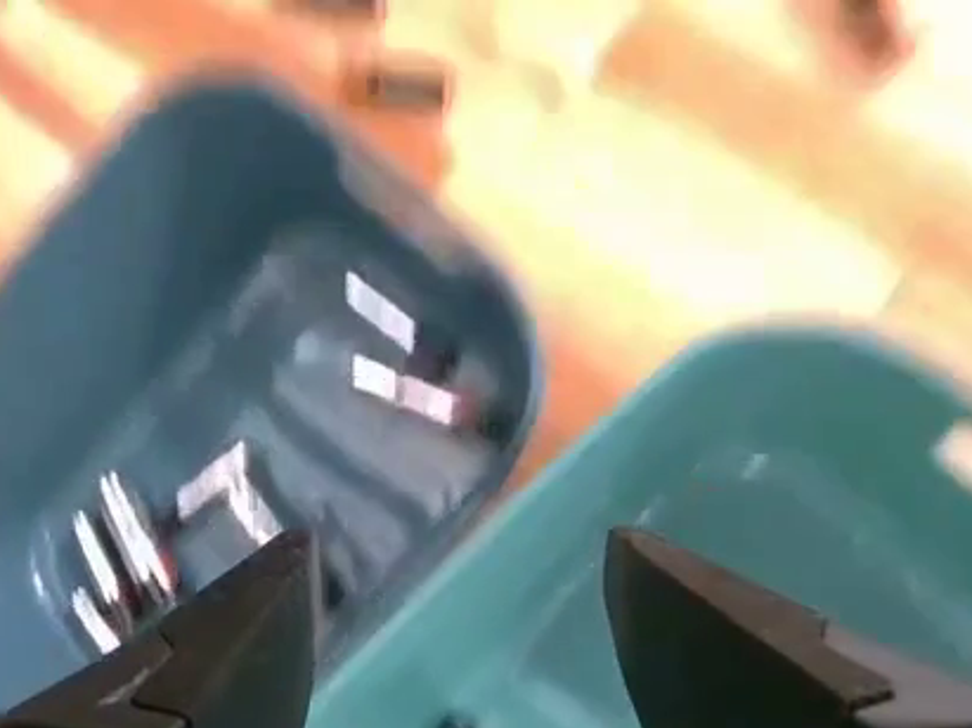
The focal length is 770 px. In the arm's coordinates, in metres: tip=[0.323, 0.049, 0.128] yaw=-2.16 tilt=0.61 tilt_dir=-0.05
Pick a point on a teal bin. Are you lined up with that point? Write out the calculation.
Teal bin: pixel (767, 452)
Going straight down, the gripper lands at: (574, 554)
Error right in the image ~ 0.053 m
Error up in the image ~ 0.028 m
Image right, in the arm's axes = (cos(yaw), sin(yaw)) = (cos(-2.16), sin(-2.16)) = (-0.556, -0.831)
Image up, in the arm's axes = (-sin(yaw), cos(yaw)) = (0.831, -0.556)
Move = error right * image right + error up * image up = 0.053 * (-0.556, -0.831) + 0.028 * (0.831, -0.556) = (-0.006, -0.060) m
New position = tip + move = (0.323, 0.049) + (-0.006, -0.060) = (0.317, -0.011) m
Length of the move = sqrt((-0.006)**2 + (-0.060)**2) = 0.060 m
Lined up (within 0.02 m)? 0.060 >= 0.02, so no
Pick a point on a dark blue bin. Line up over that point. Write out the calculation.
Dark blue bin: pixel (162, 339)
Going straight down, the gripper lands at: (574, 554)
Error right in the image ~ -0.144 m
Error up in the image ~ 0.075 m
Image right, in the arm's axes = (cos(yaw), sin(yaw)) = (cos(-2.16), sin(-2.16)) = (-0.556, -0.831)
Image up, in the arm's axes = (-sin(yaw), cos(yaw)) = (0.831, -0.556)
Move = error right * image right + error up * image up = -0.144 * (-0.556, -0.831) + 0.075 * (0.831, -0.556) = (0.142, 0.078) m
New position = tip + move = (0.323, 0.049) + (0.142, 0.078) = (0.465, 0.127) m
Length of the move = sqrt(0.142**2 + 0.078**2) = 0.162 m
Lined up before moving (within 0.02 m)? 0.162 >= 0.02, so no
